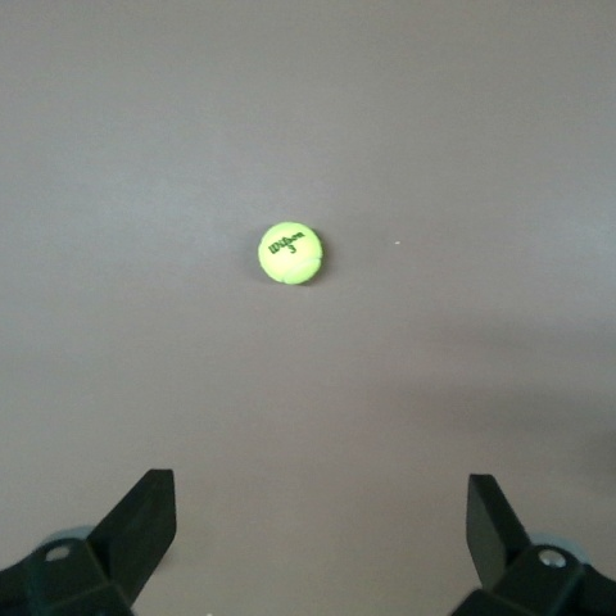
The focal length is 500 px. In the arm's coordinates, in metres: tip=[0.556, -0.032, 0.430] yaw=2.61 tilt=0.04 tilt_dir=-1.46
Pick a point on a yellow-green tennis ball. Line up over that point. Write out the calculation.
Yellow-green tennis ball: at (290, 250)
Going straight down, the gripper lands at: (353, 344)
Offset right in the picture ≈ -0.063 m
Offset up in the picture ≈ 0.109 m
Picture right, in the arm's axes = (cos(yaw), sin(yaw)) = (cos(2.61), sin(2.61)) = (-0.862, 0.507)
Picture up, in the arm's axes = (-sin(yaw), cos(yaw)) = (-0.507, -0.862)
Move = offset right * picture right + offset up * picture up = -0.063 * (-0.862, 0.507) + 0.109 * (-0.507, -0.862) = (-0.001, -0.126) m
New position = tip + move = (0.556, -0.032) + (-0.001, -0.126) = (0.555, -0.158) m
Length of the move = sqrt((-0.001)^2 + (-0.126)^2) = 0.126 m
Lined up to begin with (within 0.02 m)? 0.126 >= 0.02, so no
